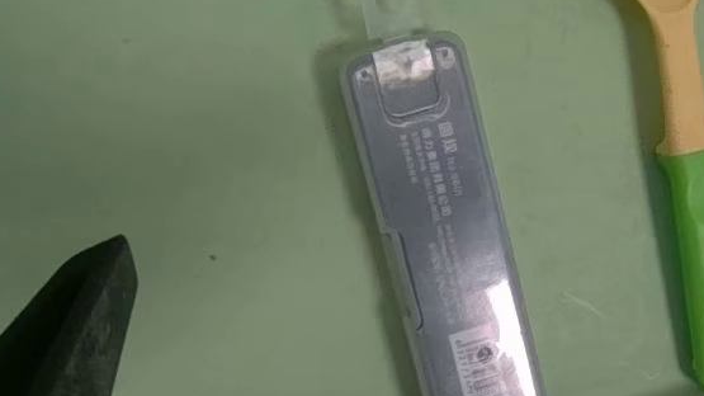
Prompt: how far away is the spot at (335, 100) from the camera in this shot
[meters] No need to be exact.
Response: 0.24 meters.

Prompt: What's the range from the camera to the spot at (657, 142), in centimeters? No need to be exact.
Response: 25 centimeters.

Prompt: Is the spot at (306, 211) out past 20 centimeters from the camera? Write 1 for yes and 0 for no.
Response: 1

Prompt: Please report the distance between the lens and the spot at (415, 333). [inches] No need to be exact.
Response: 9 inches.

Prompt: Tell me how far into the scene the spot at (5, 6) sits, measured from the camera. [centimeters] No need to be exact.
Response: 23 centimeters.

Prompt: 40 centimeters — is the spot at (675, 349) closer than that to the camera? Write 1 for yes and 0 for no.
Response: 1

